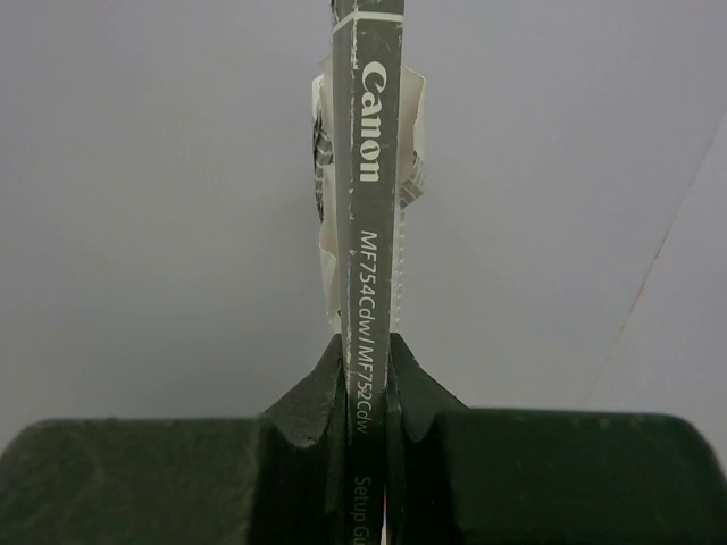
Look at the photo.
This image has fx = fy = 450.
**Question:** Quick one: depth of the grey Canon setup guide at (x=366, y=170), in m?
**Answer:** 0.081

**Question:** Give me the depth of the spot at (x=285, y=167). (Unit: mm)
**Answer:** 291

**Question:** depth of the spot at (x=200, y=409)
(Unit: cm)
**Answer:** 39.3

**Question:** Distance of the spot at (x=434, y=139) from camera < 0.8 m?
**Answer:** yes

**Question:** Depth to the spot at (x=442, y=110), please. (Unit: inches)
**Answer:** 11.7

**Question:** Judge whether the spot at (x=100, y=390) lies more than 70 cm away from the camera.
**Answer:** no

